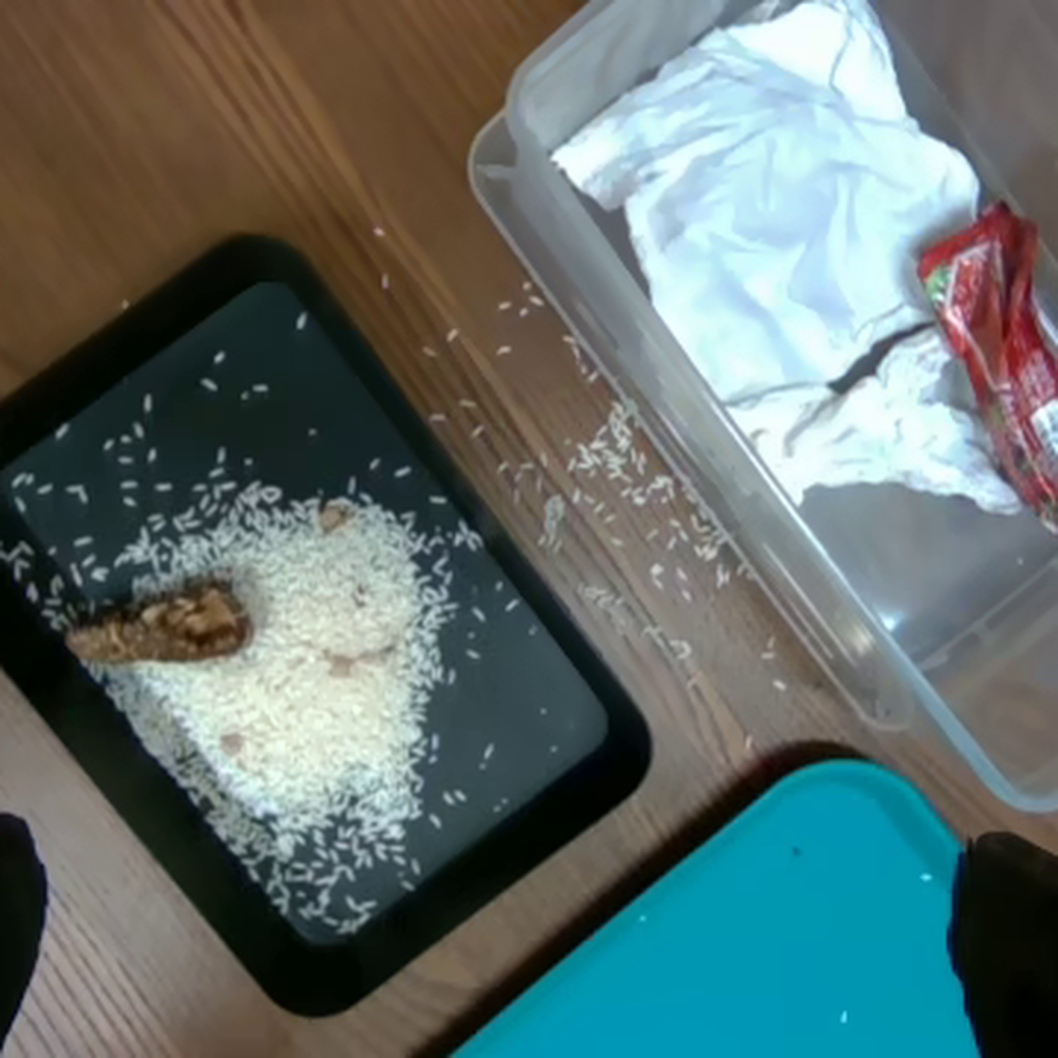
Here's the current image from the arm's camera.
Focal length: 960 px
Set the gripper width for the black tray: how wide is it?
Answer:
~19.8 centimeters.
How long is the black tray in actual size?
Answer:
~28.8 centimeters.
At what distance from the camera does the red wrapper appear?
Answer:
~38.2 centimeters.
